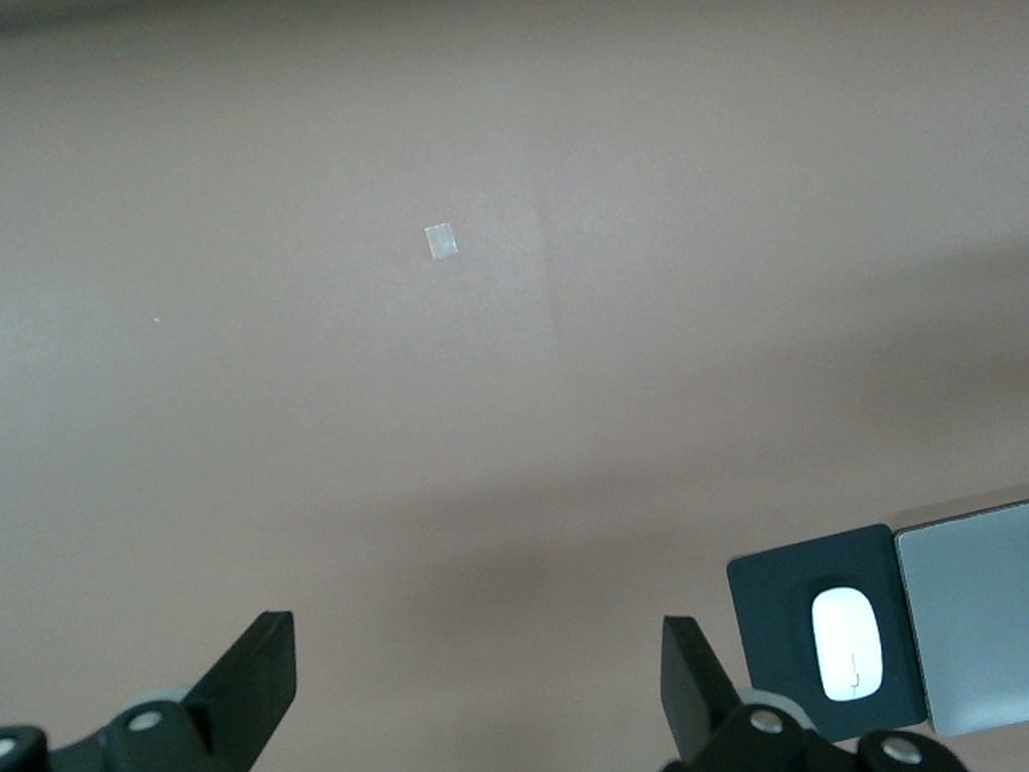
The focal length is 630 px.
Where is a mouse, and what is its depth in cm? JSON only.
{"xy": [848, 647], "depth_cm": 59.8}
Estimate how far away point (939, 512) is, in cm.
59.9
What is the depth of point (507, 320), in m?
0.585
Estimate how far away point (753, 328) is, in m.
0.585
